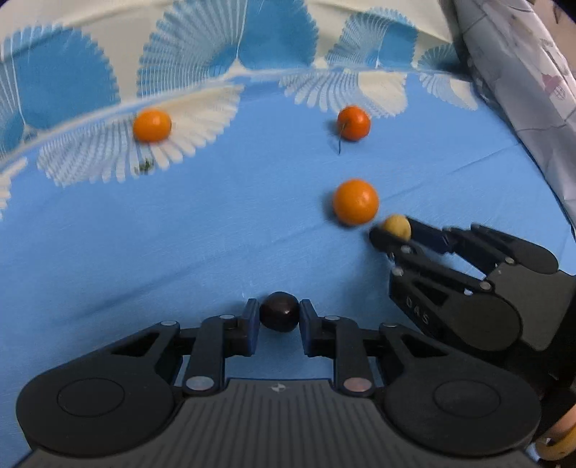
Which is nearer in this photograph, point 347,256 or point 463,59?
point 347,256

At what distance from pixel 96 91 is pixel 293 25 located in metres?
0.282

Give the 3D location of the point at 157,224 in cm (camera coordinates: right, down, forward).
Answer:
(-9.6, -1.3, 19.3)

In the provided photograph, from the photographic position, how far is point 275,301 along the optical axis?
0.143 meters

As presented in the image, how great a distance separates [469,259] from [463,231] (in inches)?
0.89

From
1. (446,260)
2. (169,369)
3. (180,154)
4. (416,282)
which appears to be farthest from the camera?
(180,154)

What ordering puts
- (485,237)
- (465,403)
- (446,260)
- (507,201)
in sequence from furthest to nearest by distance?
(507,201), (446,260), (485,237), (465,403)

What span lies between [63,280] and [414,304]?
0.803 ft

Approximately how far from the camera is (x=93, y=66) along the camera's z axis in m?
0.205

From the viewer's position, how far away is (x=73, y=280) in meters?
0.160

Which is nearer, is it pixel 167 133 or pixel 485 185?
pixel 167 133

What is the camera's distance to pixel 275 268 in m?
0.189

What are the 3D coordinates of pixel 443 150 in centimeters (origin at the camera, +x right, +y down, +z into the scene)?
(22.1, -12.3, 30.0)

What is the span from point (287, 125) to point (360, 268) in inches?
6.75

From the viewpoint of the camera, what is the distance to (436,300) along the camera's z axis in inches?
5.03

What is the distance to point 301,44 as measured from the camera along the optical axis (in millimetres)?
324

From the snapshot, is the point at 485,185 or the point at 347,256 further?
the point at 485,185

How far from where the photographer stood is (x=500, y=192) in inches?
11.11

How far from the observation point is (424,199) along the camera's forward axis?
24.4 cm

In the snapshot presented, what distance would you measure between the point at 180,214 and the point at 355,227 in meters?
0.142

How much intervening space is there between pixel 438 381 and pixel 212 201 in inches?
7.72

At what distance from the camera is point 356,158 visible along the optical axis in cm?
26.0

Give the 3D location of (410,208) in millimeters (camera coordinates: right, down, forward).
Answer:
(125, -32, 235)
